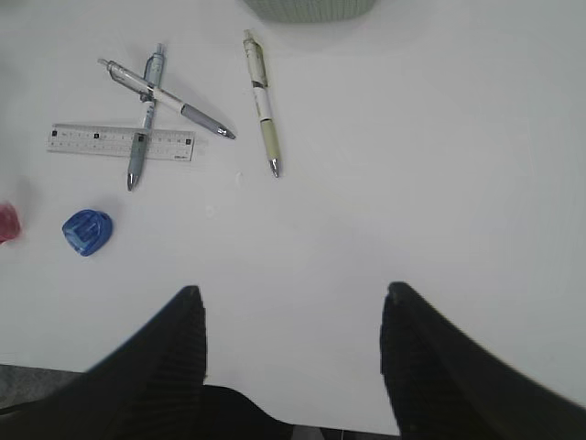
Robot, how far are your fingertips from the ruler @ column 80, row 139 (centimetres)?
40.6 cm
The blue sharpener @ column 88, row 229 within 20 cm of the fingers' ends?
No
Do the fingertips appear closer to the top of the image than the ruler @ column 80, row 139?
No
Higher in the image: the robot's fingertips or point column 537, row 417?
The robot's fingertips
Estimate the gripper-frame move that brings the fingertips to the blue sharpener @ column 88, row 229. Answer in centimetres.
18.5 cm to the left, 12.6 cm down and 28.2 cm forward
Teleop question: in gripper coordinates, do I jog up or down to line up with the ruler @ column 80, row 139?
Down
